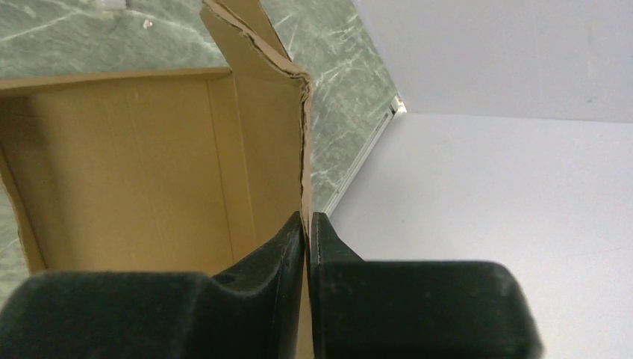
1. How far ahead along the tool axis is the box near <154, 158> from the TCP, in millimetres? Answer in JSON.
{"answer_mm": 150}
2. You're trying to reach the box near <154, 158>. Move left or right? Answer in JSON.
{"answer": "left"}
